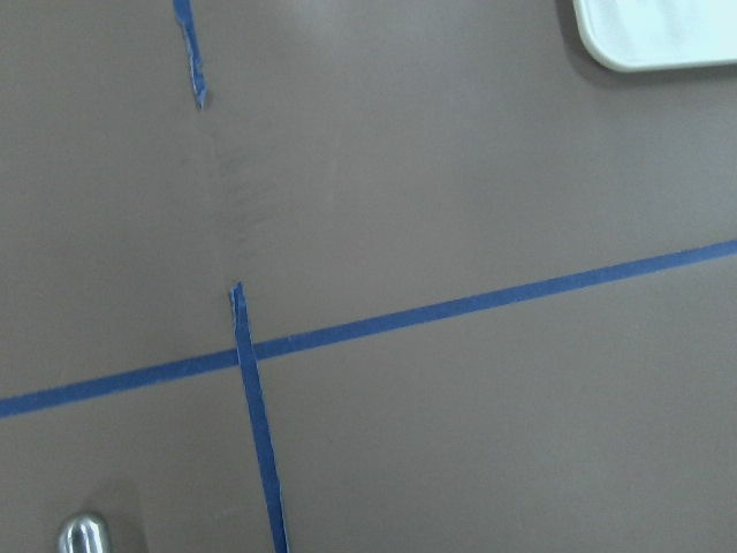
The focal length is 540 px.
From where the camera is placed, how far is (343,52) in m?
0.339

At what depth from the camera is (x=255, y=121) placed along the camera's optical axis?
0.325m

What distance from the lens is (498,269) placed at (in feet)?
1.124

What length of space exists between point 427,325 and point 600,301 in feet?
0.391

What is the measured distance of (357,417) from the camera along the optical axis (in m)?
0.317

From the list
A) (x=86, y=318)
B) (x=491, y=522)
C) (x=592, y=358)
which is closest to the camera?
(x=86, y=318)

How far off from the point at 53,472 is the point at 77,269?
110 millimetres

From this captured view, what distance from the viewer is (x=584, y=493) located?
33.7cm

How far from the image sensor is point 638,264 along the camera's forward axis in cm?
36.1

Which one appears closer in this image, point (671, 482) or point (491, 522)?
point (491, 522)

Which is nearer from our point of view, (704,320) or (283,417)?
(283,417)

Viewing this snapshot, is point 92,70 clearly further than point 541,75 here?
No

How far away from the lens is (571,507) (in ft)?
1.096

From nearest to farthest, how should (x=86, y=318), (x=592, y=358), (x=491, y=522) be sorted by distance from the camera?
(x=86, y=318), (x=491, y=522), (x=592, y=358)

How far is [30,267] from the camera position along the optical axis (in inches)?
11.60

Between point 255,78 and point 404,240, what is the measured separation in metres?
0.135

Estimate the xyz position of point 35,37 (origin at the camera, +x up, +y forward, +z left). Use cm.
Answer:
(14.0, 30.7, 19.3)

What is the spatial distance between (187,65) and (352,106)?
10.2 centimetres

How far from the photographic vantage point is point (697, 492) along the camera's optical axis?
351 millimetres

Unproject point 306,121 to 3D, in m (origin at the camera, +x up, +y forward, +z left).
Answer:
(0.098, 0.330, 0.038)

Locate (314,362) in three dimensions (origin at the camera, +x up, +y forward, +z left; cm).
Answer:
(-4.9, 31.6, 3.2)

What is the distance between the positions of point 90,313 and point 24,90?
0.438ft

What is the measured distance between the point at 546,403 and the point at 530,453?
3.2cm
